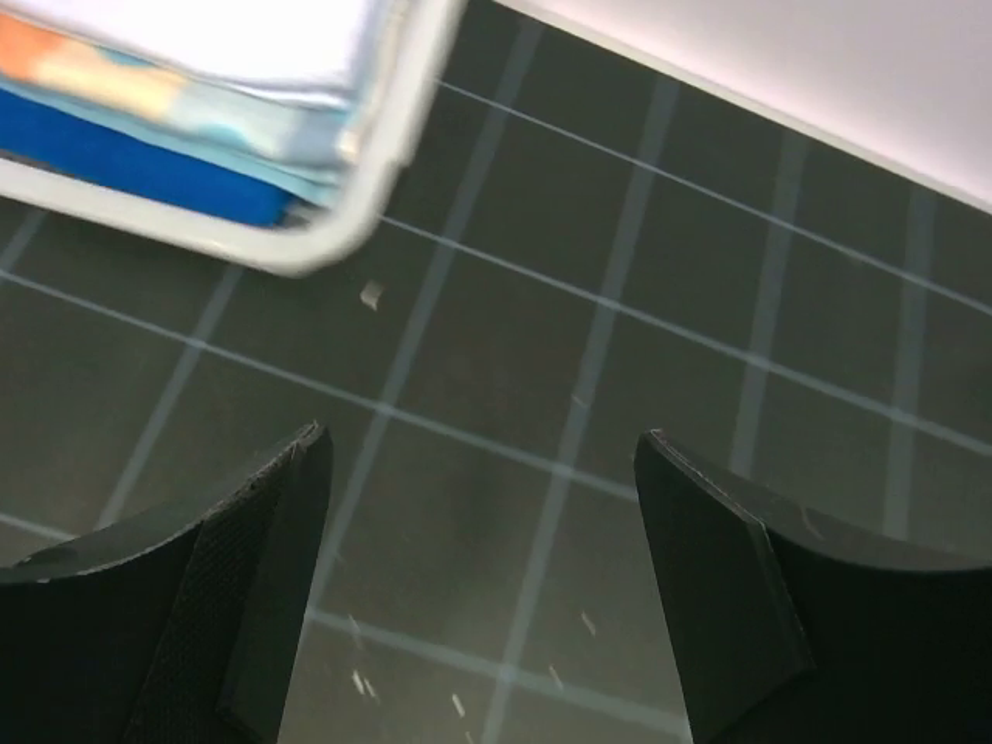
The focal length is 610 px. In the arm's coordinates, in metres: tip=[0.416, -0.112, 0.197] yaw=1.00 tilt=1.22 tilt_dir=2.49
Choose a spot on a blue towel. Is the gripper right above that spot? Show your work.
Blue towel: pixel (101, 155)
Where the gripper would land: (413, 521)
Error right in the picture ≈ -0.177 m
Error up in the picture ≈ 0.189 m
Picture right, in the arm's axes = (cos(yaw), sin(yaw)) = (cos(1.00), sin(1.00)) = (0.540, 0.841)
Picture up, in the arm's axes = (-sin(yaw), cos(yaw)) = (-0.841, 0.540)
Move = error right · picture right + error up · picture up = -0.177 · (0.540, 0.841) + 0.189 · (-0.841, 0.540) = (-0.255, -0.047) m
Goal = tip + move = (0.416, -0.112) + (-0.255, -0.047) = (0.161, -0.159) m
Length of the move = √((-0.255)² + (-0.047)²) = 0.259 m
Lined up (within 0.02 m)? 0.259 ≥ 0.02, so no
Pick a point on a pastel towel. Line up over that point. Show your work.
Pastel towel: pixel (295, 135)
Where the gripper would land: (413, 521)
Error right in the picture ≈ -0.077 m
Error up in the picture ≈ 0.203 m
Picture right, in the arm's axes = (cos(yaw), sin(yaw)) = (cos(1.00), sin(1.00)) = (0.540, 0.841)
Picture up, in the arm's axes = (-sin(yaw), cos(yaw)) = (-0.841, 0.540)
Move = error right · picture right + error up · picture up = -0.077 · (0.540, 0.841) + 0.203 · (-0.841, 0.540) = (-0.212, 0.045) m
Goal = tip + move = (0.416, -0.112) + (-0.212, 0.045) = (0.204, -0.067) m
Length of the move = √((-0.212)² + 0.045²) = 0.217 m
Lined up before moving (within 0.02 m)? 0.217 ≥ 0.02, so no
